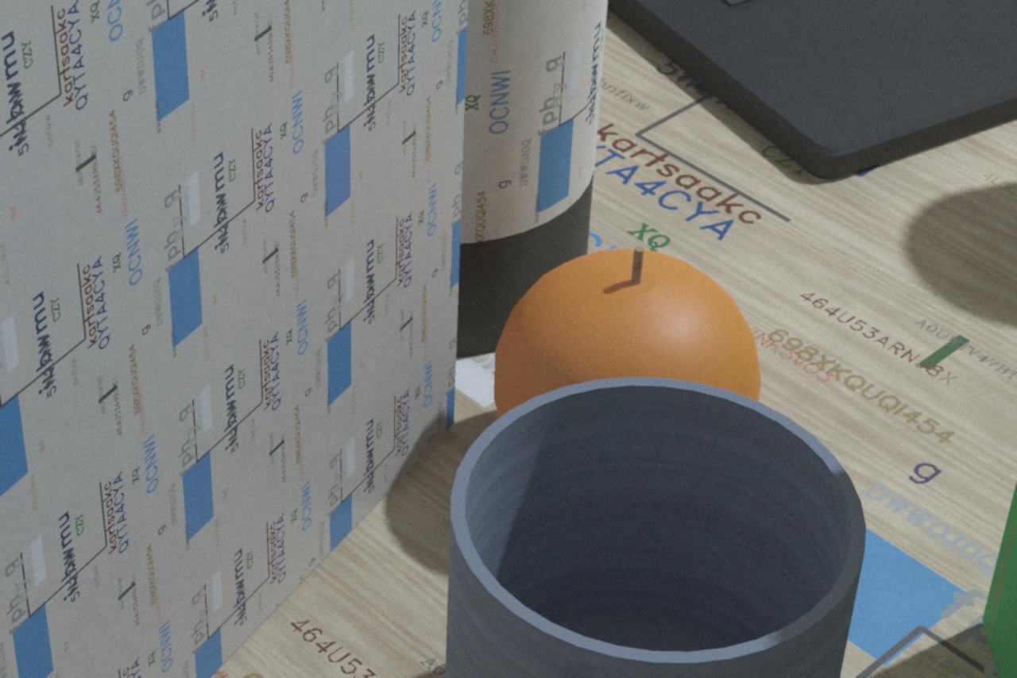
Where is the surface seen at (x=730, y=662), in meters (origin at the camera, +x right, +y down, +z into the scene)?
(0.043, 0.063, 0.432)

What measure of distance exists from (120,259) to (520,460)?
111mm

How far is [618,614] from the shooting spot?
1.772ft

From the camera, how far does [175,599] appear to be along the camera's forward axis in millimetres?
494

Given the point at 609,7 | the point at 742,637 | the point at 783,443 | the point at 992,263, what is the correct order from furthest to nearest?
the point at 609,7
the point at 992,263
the point at 742,637
the point at 783,443

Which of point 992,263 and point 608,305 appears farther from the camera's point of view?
point 992,263

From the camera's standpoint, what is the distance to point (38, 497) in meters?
0.430

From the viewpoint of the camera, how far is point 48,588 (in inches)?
17.54

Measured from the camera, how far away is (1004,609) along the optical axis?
52.8 centimetres

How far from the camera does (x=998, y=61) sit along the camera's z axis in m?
0.736

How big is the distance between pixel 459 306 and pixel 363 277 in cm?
9.3

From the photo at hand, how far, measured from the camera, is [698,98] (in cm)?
73.2

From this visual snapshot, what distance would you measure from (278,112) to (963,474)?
0.231 meters

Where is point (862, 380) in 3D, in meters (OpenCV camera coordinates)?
(0.099, 0.012, 0.621)

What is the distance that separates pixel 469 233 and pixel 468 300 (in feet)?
0.076

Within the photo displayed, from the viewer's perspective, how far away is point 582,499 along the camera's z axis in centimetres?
51.4

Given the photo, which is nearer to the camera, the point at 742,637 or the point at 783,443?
the point at 783,443

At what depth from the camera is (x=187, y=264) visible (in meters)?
0.449

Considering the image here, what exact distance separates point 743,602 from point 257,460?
4.70 inches

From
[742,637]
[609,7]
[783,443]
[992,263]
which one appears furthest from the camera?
[609,7]

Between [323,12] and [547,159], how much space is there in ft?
0.464

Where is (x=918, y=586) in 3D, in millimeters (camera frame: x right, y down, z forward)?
(103, 62, 558)
